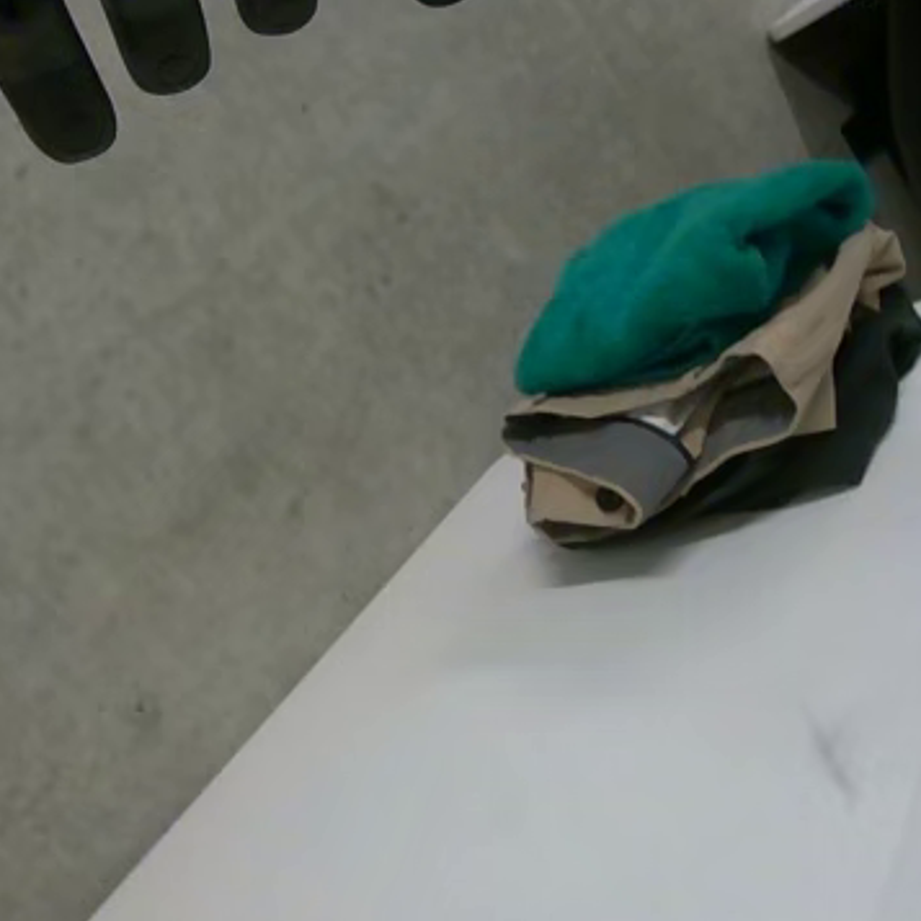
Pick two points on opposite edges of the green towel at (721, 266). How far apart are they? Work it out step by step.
Actual span ≈ 22.8 cm
Edge pixels: (526, 345), (871, 207)
Span in the image = sqrt((871 - 526)^2 + (345 - 207)^2) = 372 px
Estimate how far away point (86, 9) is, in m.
0.838
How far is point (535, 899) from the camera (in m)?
0.419
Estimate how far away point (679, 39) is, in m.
1.463
